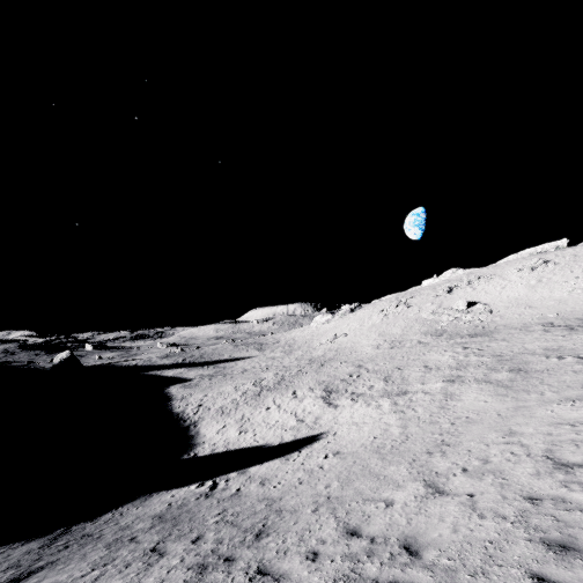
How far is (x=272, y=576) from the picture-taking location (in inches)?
267

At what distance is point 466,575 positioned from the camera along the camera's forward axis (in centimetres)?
537

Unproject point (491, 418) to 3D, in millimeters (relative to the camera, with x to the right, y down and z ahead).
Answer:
(8505, 5445, 15234)

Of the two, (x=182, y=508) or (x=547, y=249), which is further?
(x=547, y=249)

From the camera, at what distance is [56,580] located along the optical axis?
28.6 feet

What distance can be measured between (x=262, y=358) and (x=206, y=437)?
38.7m

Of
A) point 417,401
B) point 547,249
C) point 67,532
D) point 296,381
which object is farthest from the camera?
point 547,249

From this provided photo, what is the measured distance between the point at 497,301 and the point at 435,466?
4504 cm

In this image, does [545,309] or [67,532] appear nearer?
[67,532]

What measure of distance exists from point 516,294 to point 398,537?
5078cm

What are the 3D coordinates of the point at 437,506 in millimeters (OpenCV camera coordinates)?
(3457, 5079, 8409)

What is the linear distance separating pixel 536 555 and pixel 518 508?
201cm

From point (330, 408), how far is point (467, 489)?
705 inches

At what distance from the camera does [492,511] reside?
737 centimetres

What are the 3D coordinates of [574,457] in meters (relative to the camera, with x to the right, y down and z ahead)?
(7.33, 4.33, 9.17)

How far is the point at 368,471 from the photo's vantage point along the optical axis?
12894 mm

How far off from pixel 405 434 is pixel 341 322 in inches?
2336

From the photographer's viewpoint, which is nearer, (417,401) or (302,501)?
(302,501)

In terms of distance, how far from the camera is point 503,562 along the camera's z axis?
18.0 ft

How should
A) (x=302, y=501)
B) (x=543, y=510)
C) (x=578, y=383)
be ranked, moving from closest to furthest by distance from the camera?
(x=543, y=510)
(x=302, y=501)
(x=578, y=383)

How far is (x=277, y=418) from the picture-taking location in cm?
2761

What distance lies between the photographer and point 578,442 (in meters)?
10.1

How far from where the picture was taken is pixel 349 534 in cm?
796
